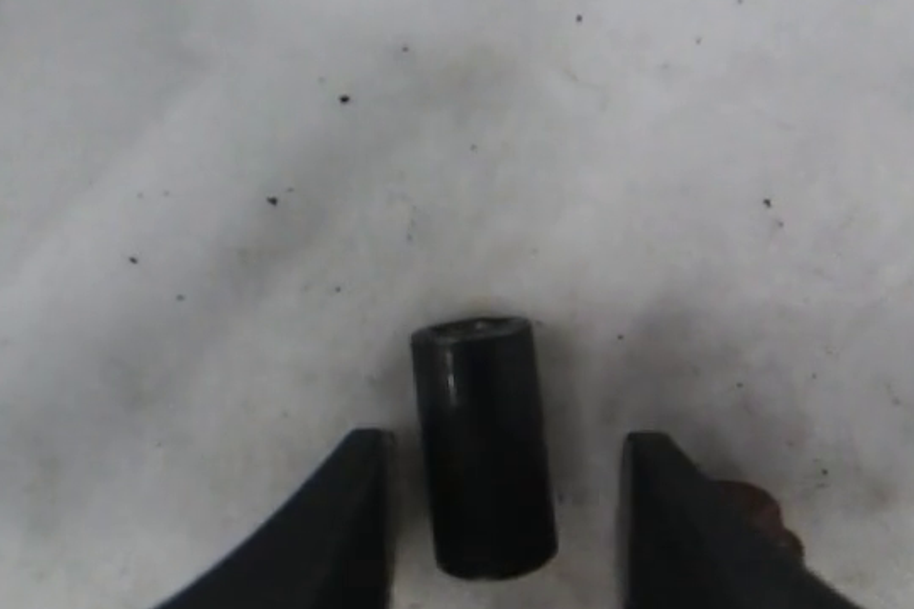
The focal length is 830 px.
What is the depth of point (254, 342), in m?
0.129
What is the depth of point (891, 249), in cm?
14.3
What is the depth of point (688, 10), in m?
0.136
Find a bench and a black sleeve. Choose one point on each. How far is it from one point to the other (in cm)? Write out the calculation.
Bench: pixel (711, 87), depth ≈ 13.7 cm
Black sleeve: pixel (483, 393), depth ≈ 12.0 cm
Gap in the image plane ≈ 6.0 cm
Depth gap = 13.7 - 12.0 = 1.7 cm
Straight-line distance = sqrt(gap in the image plane^2 + depth gap^2) = sqrt(6.0^2 + 1.7^2) = 6.2 cm
